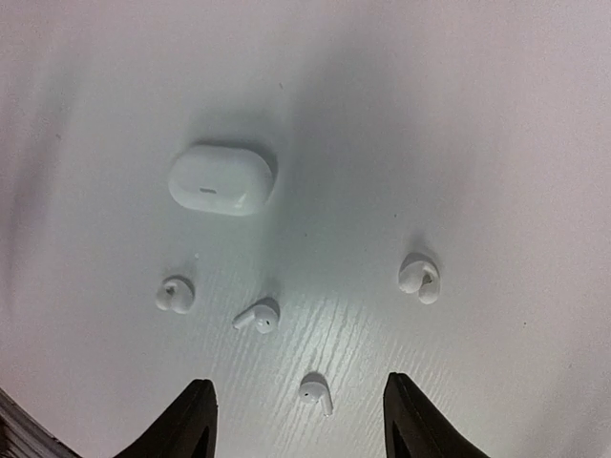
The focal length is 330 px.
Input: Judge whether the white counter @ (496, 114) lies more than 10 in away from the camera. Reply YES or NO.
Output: NO.
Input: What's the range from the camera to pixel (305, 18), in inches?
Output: Approximately 7.6 in.
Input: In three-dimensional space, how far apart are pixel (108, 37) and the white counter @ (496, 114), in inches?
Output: Approximately 12.1 in.
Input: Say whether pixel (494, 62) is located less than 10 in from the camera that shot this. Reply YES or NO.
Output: YES.
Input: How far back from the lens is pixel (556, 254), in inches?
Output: Approximately 7.0 in.
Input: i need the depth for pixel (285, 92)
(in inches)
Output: Approximately 7.8 in.
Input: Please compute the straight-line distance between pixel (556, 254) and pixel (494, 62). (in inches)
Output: Approximately 5.4 in.
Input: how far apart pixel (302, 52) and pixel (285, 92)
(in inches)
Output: Approximately 1.2 in.
